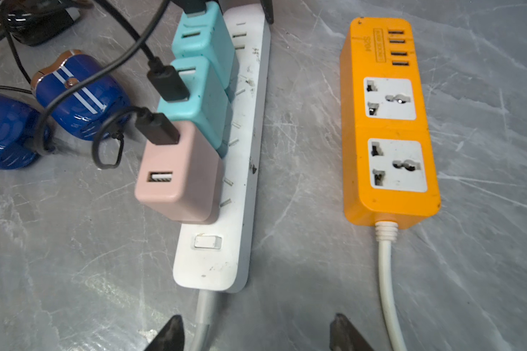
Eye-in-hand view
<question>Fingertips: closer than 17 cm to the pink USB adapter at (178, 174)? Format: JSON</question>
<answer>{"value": true}</answer>
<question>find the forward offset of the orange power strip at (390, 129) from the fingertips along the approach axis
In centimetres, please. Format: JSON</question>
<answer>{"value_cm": 10.1}</answer>
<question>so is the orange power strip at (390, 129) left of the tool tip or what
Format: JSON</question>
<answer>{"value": false}</answer>
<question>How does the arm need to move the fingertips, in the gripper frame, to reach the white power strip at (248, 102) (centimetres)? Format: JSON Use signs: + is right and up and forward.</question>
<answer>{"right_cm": -0.9, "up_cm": 6.2, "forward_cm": 12.5}</answer>
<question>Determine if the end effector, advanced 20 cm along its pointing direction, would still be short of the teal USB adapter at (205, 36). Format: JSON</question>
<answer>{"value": false}</answer>
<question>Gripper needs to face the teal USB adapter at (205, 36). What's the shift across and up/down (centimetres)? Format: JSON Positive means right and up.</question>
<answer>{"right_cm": -3.3, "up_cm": 10.0}</answer>
